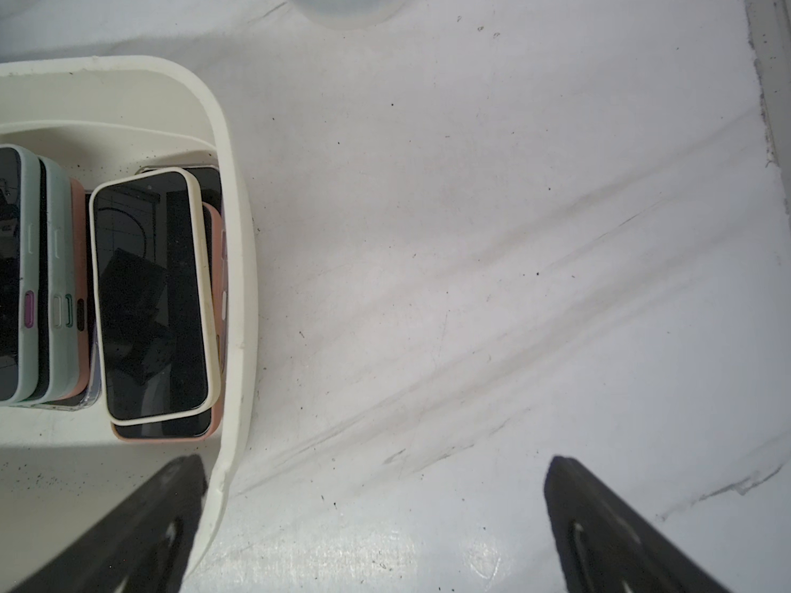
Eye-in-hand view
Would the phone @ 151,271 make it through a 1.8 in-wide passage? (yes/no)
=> No.
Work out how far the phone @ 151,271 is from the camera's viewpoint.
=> Maybe 23.4 cm.
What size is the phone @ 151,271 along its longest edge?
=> It's about 15.0 cm long.
